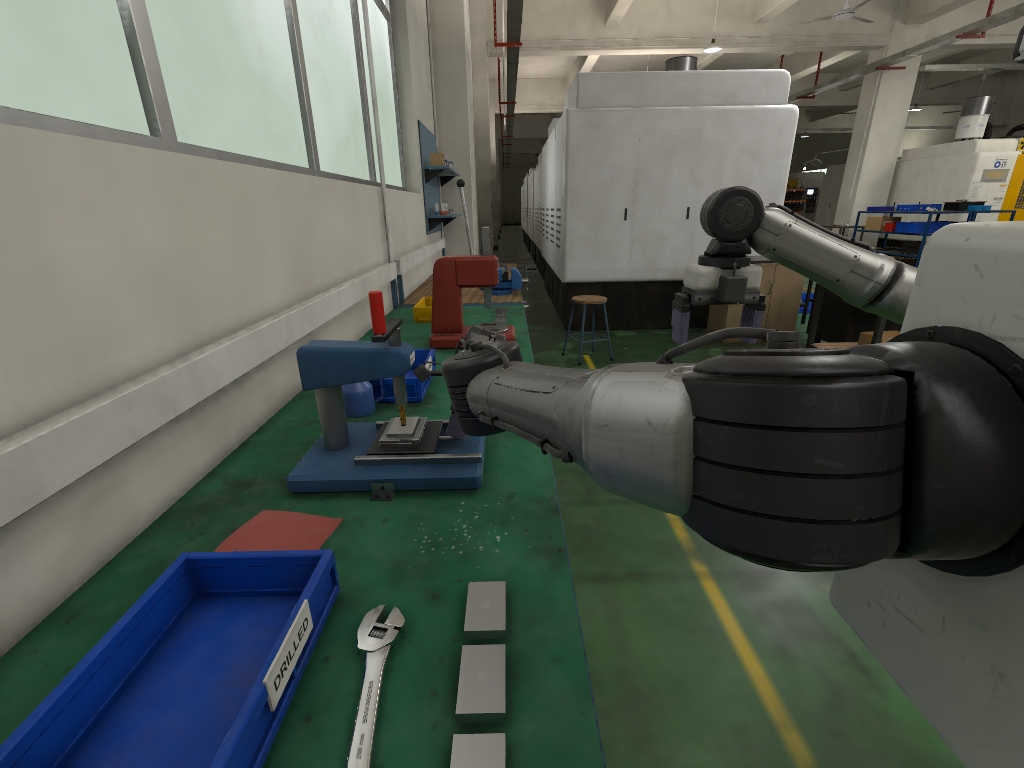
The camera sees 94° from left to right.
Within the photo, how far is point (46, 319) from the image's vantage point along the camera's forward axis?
63.3cm

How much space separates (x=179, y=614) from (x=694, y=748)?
1295mm

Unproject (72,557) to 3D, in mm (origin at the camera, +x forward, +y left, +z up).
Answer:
(664, 615, -243)

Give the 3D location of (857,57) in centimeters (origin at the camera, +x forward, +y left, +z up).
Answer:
(1300.8, -947.3, 895.2)

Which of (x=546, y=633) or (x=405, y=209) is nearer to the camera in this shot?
(x=546, y=633)

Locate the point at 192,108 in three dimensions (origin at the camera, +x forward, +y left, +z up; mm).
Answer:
(1128, 760, 655)

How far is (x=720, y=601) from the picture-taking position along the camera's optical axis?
1.709 metres

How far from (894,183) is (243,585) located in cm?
1355.8

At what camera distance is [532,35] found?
356.82 inches

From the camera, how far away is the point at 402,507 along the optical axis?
83.7cm

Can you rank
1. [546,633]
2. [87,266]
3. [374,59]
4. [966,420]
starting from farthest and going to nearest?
[374,59], [87,266], [546,633], [966,420]

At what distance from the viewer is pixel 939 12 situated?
27.933 feet

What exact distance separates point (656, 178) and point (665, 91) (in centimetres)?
77.4

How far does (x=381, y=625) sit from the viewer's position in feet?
1.908

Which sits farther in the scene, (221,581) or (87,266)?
(87,266)

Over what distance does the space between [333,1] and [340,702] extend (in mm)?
2634

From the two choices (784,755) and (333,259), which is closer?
(784,755)

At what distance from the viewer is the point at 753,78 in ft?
14.944

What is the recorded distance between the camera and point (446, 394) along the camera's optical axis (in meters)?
1.344

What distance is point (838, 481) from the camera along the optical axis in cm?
20.9

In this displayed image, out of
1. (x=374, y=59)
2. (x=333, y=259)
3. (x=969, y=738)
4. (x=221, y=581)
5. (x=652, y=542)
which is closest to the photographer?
(x=969, y=738)

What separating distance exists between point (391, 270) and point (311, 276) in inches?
36.00

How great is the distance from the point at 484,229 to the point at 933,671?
1631 millimetres
